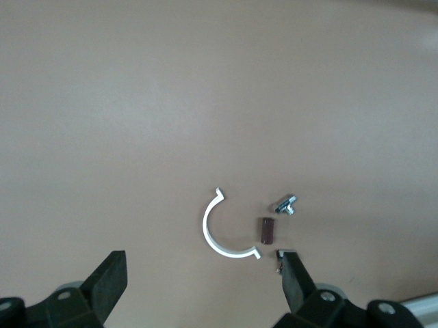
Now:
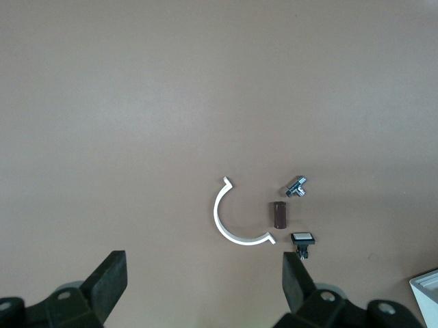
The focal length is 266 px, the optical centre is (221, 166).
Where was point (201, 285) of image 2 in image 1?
[183, 293]
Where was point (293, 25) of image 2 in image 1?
[298, 49]
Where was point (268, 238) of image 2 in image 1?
[254, 253]
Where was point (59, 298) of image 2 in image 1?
on the gripper
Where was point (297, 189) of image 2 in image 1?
[286, 207]
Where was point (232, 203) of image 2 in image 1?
[222, 215]
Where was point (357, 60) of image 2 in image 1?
[356, 89]
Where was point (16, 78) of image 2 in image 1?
[22, 69]
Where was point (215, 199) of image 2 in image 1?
[206, 209]
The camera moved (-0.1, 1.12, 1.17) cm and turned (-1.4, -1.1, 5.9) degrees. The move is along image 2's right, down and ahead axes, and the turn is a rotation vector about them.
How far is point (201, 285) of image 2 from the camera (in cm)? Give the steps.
Same point in image 1: (183, 293)
Lens distortion: small
Corrected for the turn = (183, 293) rotated by (1.4, 1.1, -5.9) degrees = (201, 288)
Shift in y = 288 − 285 = 3 px, too small to triangulate
Depth by eye ≈ 68.2 cm
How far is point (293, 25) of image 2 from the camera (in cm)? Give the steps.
Same point in image 1: (298, 49)
Lens distortion: small
Corrected for the turn = (298, 49) rotated by (1.4, 1.1, -5.9) degrees = (291, 33)
Shift in y = 33 − 25 = 8 px, too small to triangulate
Depth by eye ≈ 59.2 cm
